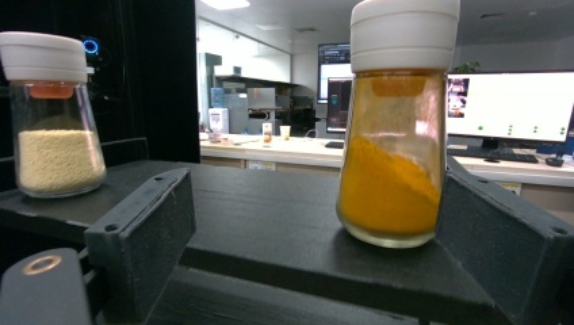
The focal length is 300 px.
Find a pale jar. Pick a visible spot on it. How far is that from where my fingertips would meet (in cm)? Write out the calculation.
Where the fingertips would meet: at (310, 180), depth ≈ 11.2 cm
Pale jar: at (54, 122), depth ≈ 22.6 cm
Ahead = object depth - fingertip depth = 22.6 - 11.2 = 11.4 cm
Right of the fingertips ≈ -18.8 cm
Down from the fingertips ≈ -3.8 cm
Straight-line distance = √(ahead² + right² + down²) = √(11.4² + (-18.8)² + (-3.8)²) = 22.3 cm
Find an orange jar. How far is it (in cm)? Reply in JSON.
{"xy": [395, 155], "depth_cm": 15.4}
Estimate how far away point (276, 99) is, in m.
5.257
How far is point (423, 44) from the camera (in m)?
0.146
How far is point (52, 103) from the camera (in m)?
0.223
